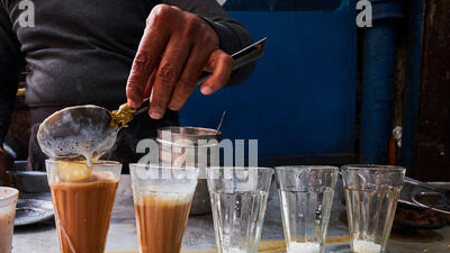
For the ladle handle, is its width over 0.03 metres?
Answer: no
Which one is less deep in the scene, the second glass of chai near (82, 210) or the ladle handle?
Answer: second glass of chai
